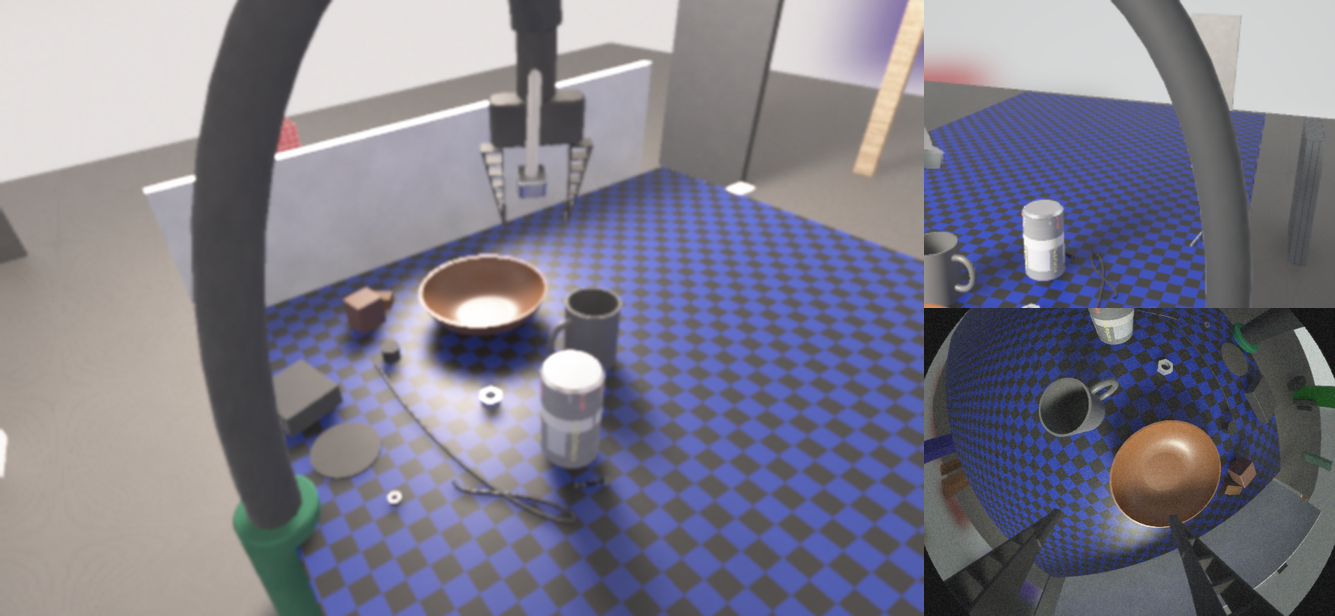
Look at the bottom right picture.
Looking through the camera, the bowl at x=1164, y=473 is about 10 inches away.
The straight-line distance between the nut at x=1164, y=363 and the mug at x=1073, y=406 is 7 inches.
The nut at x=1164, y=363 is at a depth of 8 inches.
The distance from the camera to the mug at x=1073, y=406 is 9 inches.
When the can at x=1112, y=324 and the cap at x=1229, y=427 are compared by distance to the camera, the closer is the can.
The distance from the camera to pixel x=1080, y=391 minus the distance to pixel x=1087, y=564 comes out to -6 inches.
